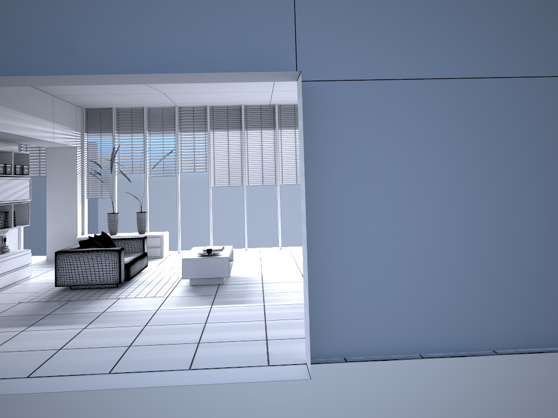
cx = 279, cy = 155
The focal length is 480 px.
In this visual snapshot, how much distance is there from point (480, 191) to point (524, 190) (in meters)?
0.37

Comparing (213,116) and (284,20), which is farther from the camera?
(213,116)

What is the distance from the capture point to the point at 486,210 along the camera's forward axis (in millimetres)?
3922

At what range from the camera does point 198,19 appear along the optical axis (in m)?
3.89

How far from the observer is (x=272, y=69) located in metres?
3.90

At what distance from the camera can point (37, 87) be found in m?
7.85

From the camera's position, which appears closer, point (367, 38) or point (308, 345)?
point (308, 345)

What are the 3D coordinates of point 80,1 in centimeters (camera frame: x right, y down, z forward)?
(-159, -123, 385)

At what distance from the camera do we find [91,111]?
33.0 feet

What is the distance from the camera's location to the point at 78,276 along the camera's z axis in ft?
21.4

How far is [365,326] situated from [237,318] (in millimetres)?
1671

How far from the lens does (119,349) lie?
13.7 ft

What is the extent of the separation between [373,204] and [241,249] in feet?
21.8

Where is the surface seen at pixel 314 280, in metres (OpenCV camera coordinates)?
(0.28, 0.99, 3.82)

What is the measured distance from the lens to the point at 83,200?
387 inches

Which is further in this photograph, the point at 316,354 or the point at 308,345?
the point at 316,354

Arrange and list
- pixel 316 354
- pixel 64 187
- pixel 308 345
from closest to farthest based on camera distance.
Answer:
pixel 308 345 → pixel 316 354 → pixel 64 187

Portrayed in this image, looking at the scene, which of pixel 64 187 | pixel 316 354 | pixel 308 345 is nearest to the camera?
pixel 308 345

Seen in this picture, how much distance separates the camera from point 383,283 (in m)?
3.85

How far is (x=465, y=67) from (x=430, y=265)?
1.65 meters

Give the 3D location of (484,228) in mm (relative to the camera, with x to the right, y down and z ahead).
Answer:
(1672, 597, 3913)

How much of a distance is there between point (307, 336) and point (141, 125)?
765 centimetres

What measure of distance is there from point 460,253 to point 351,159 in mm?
1167
